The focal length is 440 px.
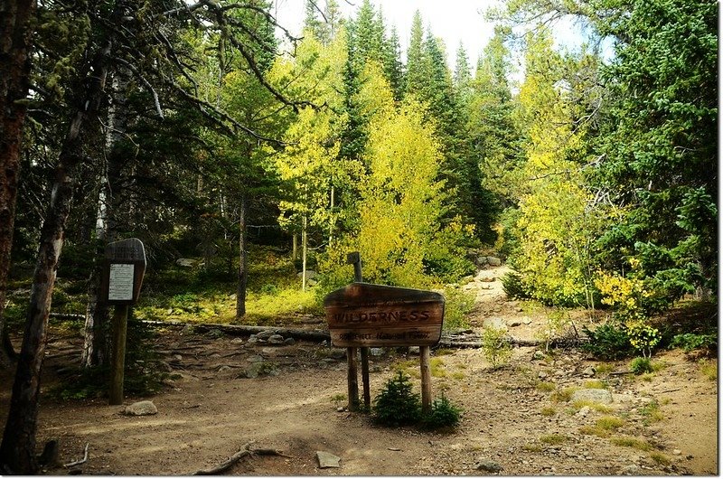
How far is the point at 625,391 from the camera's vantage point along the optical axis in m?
8.72

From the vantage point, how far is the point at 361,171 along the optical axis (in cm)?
1802

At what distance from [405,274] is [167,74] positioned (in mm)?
7974

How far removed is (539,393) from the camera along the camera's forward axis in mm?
9102

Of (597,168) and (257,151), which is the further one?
(257,151)

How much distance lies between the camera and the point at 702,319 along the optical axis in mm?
10508

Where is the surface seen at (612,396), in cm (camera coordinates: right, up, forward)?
(478, -299, 843)

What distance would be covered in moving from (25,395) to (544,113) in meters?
16.7

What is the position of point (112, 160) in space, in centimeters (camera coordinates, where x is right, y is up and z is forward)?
(-469, 149, 834)

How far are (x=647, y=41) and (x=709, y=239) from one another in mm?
4334

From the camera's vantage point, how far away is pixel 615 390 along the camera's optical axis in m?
8.84

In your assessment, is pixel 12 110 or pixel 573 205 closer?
pixel 12 110

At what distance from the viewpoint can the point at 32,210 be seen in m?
6.60

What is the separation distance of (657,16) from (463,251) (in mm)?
9924

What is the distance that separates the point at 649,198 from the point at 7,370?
12901 mm

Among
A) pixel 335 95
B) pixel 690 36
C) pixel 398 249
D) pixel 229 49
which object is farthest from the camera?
pixel 335 95

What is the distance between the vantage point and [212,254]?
23.8 meters

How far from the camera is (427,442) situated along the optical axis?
602 cm

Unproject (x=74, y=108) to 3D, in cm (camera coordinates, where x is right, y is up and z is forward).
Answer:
(-316, 145, 487)

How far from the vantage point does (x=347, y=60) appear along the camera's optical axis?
25.5m

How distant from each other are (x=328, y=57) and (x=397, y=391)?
21.9 metres

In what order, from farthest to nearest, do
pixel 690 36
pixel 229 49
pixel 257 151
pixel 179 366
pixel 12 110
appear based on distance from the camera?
pixel 257 151, pixel 179 366, pixel 690 36, pixel 229 49, pixel 12 110

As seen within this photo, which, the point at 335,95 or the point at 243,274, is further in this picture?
the point at 335,95
